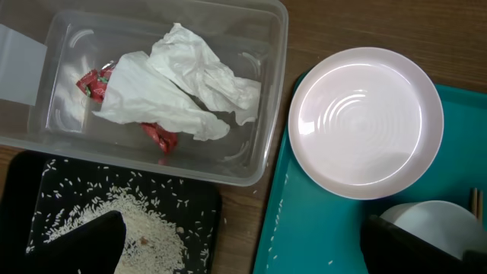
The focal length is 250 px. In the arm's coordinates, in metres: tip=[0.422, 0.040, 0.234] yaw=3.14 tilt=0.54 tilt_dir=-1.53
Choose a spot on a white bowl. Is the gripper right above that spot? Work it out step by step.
White bowl: at (366, 113)
Spot straight below the gripper: (246, 186)
Error right in the picture ≈ 0.156 m
Error up in the picture ≈ 0.086 m
Picture right, in the arm's axes = (cos(yaw), sin(yaw)) = (cos(3.14), sin(3.14)) = (-1.000, 0.002)
Picture up, in the arm's axes = (-sin(yaw), cos(yaw)) = (-0.002, -1.000)
Move = error right × picture right + error up × picture up = 0.156 × (-1.000, 0.002) + 0.086 × (-0.002, -1.000) = (-0.156, -0.086) m
Target = tip + move = (0.422, 0.040) + (-0.156, -0.086) = (0.266, -0.046) m
Distance to move = √((-0.156)² + (-0.086)²) = 0.178 m
Lined up (within 0.02 m)? 0.178 ≥ 0.02, so no
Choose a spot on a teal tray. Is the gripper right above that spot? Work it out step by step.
Teal tray: at (312, 240)
Spot straight below the gripper: (246, 186)
Error right in the picture ≈ 0.085 m
Error up in the picture ≈ -0.080 m
Picture right, in the arm's axes = (cos(yaw), sin(yaw)) = (cos(3.14), sin(3.14)) = (-1.000, 0.002)
Picture up, in the arm's axes = (-sin(yaw), cos(yaw)) = (-0.002, -1.000)
Move = error right × picture right + error up × picture up = 0.085 × (-1.000, 0.002) + (-0.080) × (-0.002, -1.000) = (-0.085, 0.080) m
Target = tip + move = (0.422, 0.040) + (-0.085, 0.080) = (0.337, 0.120) m
Distance to move = √((-0.085)² + 0.080²) = 0.117 m
Lined up (within 0.02 m)? 0.117 ≥ 0.02, so no
